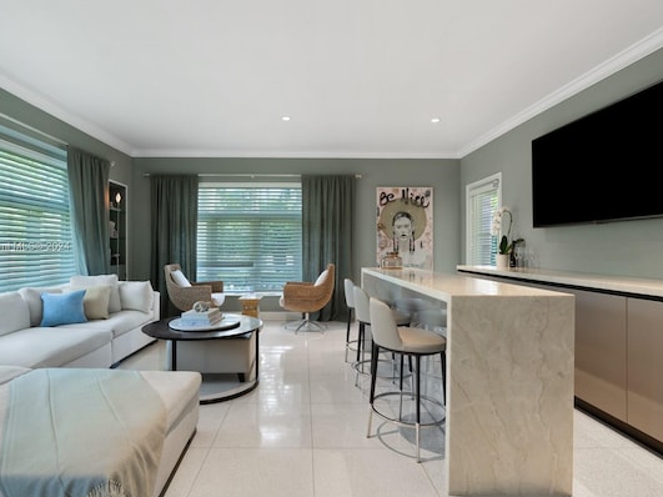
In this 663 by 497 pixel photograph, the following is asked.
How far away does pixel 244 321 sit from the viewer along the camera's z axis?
3219 millimetres

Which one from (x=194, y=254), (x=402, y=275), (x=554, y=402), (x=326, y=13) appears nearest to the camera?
(x=554, y=402)

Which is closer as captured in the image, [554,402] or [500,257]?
[554,402]

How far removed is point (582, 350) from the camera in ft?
8.46

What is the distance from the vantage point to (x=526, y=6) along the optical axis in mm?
2276

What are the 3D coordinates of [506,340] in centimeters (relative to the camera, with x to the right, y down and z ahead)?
(81, 43, 171)

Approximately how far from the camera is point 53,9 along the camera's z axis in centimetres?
215

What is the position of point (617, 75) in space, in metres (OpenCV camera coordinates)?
(2.27, -1.38, 2.99)

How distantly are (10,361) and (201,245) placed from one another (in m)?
3.48

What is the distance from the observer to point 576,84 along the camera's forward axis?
335cm

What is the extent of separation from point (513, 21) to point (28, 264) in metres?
4.75

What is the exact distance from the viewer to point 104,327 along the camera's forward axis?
10.4 ft

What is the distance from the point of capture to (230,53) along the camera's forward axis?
2.70 m

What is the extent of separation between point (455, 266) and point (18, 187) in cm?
576

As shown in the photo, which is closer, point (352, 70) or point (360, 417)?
point (360, 417)

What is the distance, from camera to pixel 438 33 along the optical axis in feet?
8.30

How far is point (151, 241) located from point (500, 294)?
5.20 metres

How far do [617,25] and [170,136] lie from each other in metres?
4.72

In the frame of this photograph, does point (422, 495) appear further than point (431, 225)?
No

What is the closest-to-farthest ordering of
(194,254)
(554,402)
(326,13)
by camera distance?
(554,402), (326,13), (194,254)

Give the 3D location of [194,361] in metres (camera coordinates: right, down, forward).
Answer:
(-1.15, 0.94, 2.90)

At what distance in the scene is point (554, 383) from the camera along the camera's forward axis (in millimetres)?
1717

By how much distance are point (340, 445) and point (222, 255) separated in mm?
4101
